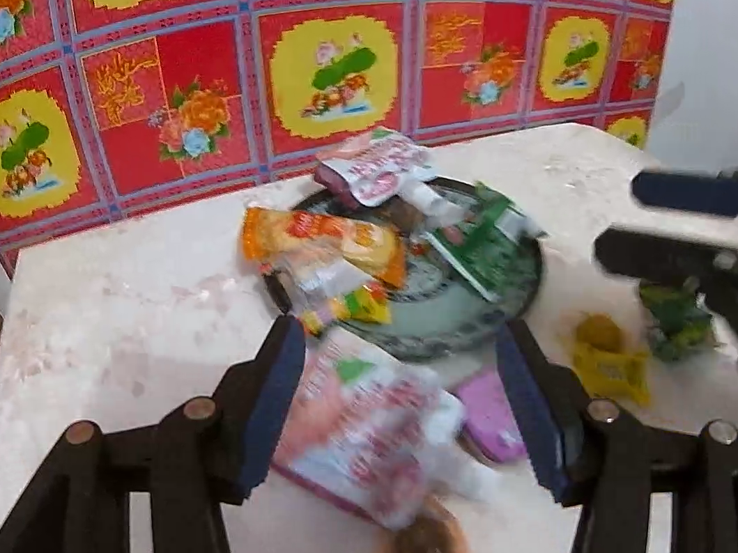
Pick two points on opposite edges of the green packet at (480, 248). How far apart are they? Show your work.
True size ≈ 5.2 cm
Endpoints: (458, 271), (520, 210)
Size in pixels = √((520 − 458)² + (271 − 210)²) = 87 px
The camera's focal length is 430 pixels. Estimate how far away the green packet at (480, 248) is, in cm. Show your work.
Distance = focal length × true size / size in pixels = 430 × 5.2 / 87 = 25.7 cm
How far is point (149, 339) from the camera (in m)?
0.217
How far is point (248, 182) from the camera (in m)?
0.374
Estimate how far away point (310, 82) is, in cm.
35.0
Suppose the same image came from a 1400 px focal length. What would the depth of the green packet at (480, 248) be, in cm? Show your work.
Distance = focal length × true size / size in pixels = 1400 × 5.2 / 87 = 83.7 cm
